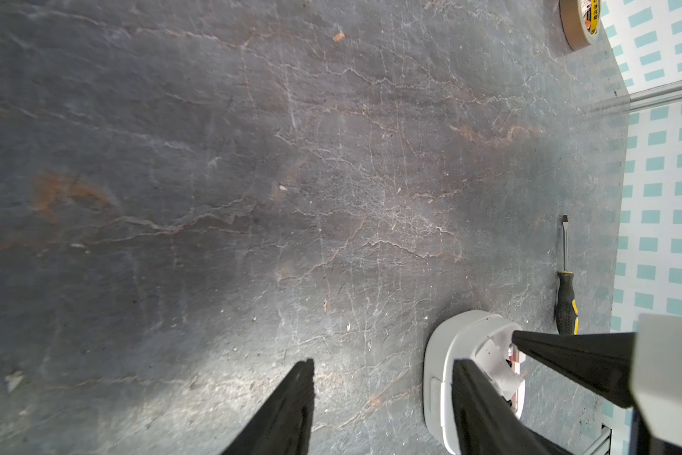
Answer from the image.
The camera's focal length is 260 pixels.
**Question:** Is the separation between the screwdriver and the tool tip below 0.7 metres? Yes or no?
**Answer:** Yes

